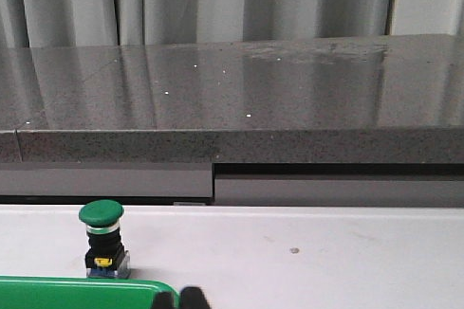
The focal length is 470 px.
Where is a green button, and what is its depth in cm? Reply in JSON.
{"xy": [103, 212], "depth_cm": 39.4}
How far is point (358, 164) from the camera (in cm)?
53.0
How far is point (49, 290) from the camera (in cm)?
39.2
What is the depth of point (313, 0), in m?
1.095
